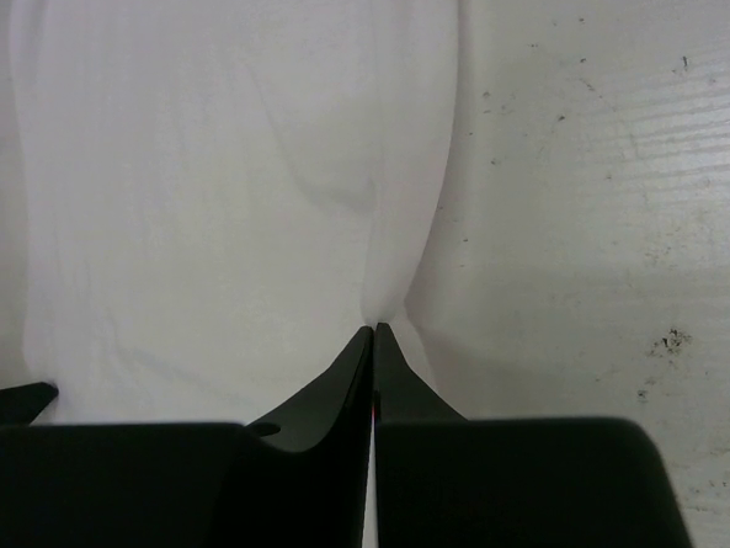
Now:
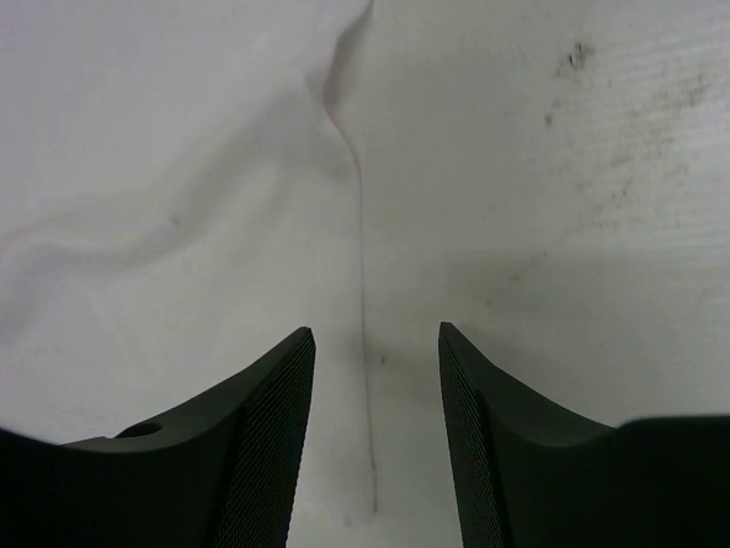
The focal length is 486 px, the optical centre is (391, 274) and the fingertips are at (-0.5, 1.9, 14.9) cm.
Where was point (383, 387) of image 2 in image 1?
out of view
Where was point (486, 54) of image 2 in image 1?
[577, 319]
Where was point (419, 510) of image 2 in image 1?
out of view
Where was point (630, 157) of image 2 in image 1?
out of view
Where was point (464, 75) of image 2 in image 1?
[553, 333]
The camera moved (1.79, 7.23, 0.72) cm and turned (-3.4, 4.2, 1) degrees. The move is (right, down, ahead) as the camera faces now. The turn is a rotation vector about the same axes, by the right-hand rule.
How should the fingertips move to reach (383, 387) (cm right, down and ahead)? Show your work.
In image 1: out of view, so can't triangulate
Depth by eye ~ 17.9 cm
Right of the camera = (x - centre x) * depth / focal length = (383 - 391) * 17.9 / 486 = -0.3 cm
Down from the camera = (y - centre y) * depth / focal length = (387 - 274) * 17.9 / 486 = 4.2 cm
From the fingertips = (right, down, depth) - fingertips = (-0.3, 4.2, 17.9) - (-0.5, 1.9, 14.9) = (0.2, 2.3, 3.0) cm
If I closed now, would that point be between the fingertips? no
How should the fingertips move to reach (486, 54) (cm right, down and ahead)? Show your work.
In image 1: (577, 319)
Lens distortion: small
With the camera's turn undone = (577, 319) rotated by (3.4, -4.2, -1) degrees = (537, 286)
Shift in y = 286 - 54 = 232 px
Pixels from centre = 286 - 274 = 12 px
Depth = (focal length * move down - pixels from centre * move ahead) / shift = (486 * 7.23 - 12 * 0.72) / 232 = (3513.78 - 8.64) / 232 = 3505.14 / 232 = 15.1 cm
Right of the camera = (x - centre x) * depth / focal length = (486 - 391) * 15.1 / 486 = 3.0 cm
Down from the camera = (y - centre y) * depth / focal length = (54 - 274) * 15.1 / 486 = -6.8 cm
From the fingertips = (right, down, depth) - fingertips = (3.0, -6.8, 15.1) - (-0.5, 1.9, 14.9) = (3.5, -8.7, 0.2) cm
If I closed now, would that point be between the fingertips? no
